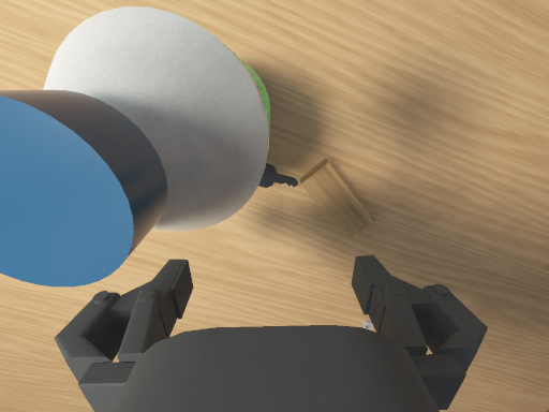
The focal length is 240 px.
Left of the end effector or right of it, where's the block? right
How far is the bottle from where the fingertips are? Give it in meters. roughly 0.086 metres
What advance is still needed to bring the fingertips level with the block? Give it in meters. roughly 0.090 metres
Starting from the current fingertip position, how should the arm move in the gripper frame to reach the key? Give it in meters. right by 0.003 metres, then up by 0.009 metres, then forward by 0.101 metres
how far till the fingertips are even with point (508,0)
Give it in meters. roughly 0.102 metres
How far above or below the gripper's pointing line does point (502,385) sit in the in-hand camera? Give it in meters. down by 0.295 metres
